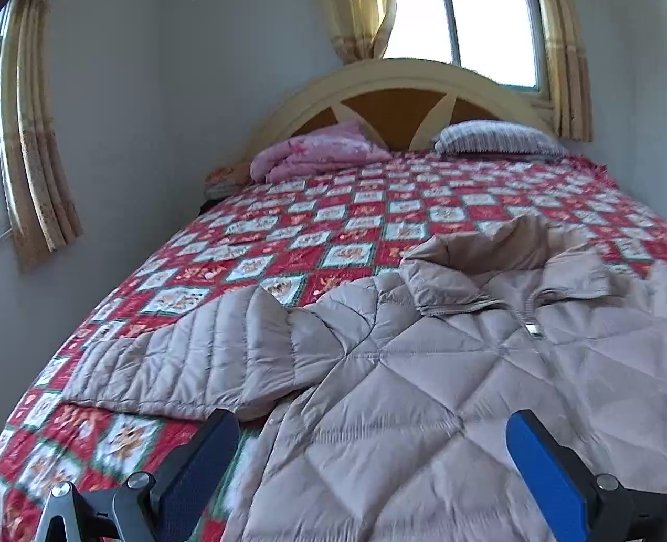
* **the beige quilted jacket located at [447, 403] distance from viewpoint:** 0.21 m.
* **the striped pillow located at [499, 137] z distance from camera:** 1.22 m.
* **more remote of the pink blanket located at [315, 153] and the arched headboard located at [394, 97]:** The arched headboard.
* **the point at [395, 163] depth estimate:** 1.34 m.
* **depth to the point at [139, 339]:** 0.40 m.
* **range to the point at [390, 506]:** 0.14 m.
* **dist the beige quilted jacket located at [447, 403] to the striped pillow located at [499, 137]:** 1.39 m.
